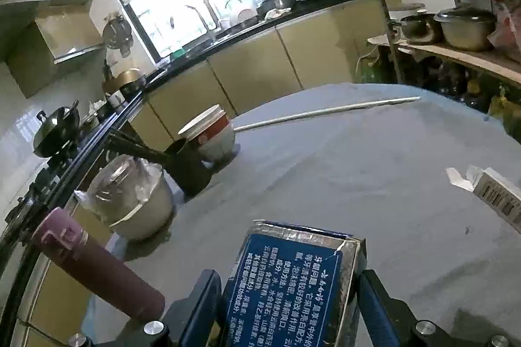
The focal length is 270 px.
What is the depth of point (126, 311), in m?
0.324
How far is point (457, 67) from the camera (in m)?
0.805
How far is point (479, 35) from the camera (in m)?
0.546
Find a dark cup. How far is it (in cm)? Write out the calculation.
Location: (184, 165)
Endpoints: (172, 178), (200, 156)
Apparent span = √((200 − 172)² + (178 − 156)²) = 36 px
True span ≈ 7.2 cm
Depth = focal length × true span / apparent span = 270 × 7.2 / 36 = 54.0 cm
